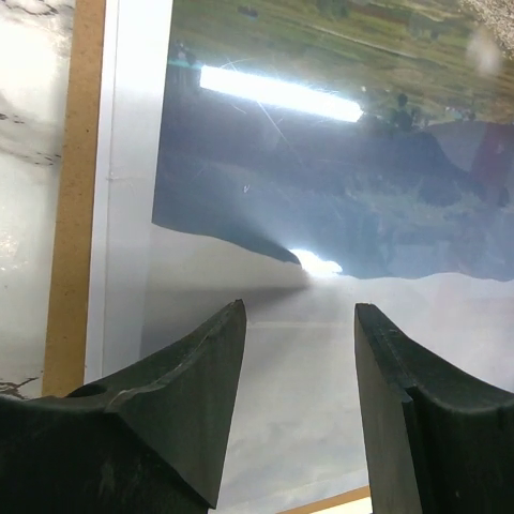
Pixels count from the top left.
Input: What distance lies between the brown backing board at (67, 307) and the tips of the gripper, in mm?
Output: Approximately 74mm
